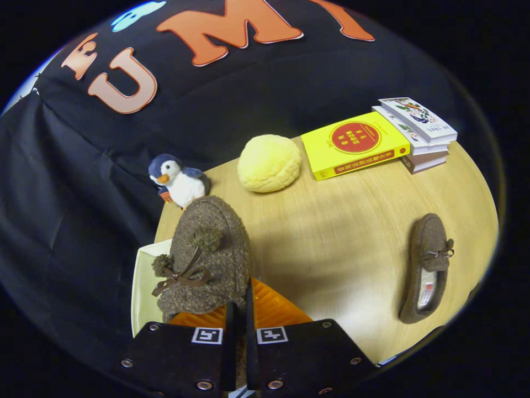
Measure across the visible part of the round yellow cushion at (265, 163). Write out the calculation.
True size ~ 15.1 cm
Opposite edges: (238, 163), (300, 163)
Apparent size = 300 - 238 = 62 px
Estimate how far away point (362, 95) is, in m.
0.399
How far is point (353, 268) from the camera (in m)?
0.277
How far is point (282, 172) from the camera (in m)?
0.399
